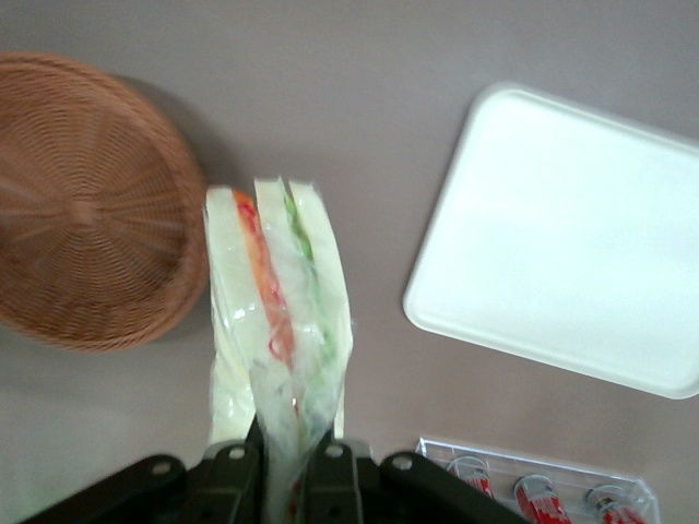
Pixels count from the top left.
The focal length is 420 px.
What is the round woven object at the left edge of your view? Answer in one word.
Basket
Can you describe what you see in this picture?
My gripper is at a wrapped sandwich above a grey surface, with a round wicker basket on the left, a white tray on the right and red cans in a clear container at the bottom right.
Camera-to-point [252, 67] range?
41.3 cm.
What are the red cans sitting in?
The red cans are in a clear container.
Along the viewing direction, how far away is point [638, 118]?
41.9 cm.
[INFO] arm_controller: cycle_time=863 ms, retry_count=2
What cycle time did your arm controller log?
863 ms
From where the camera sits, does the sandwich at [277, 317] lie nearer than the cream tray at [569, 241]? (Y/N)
Y.
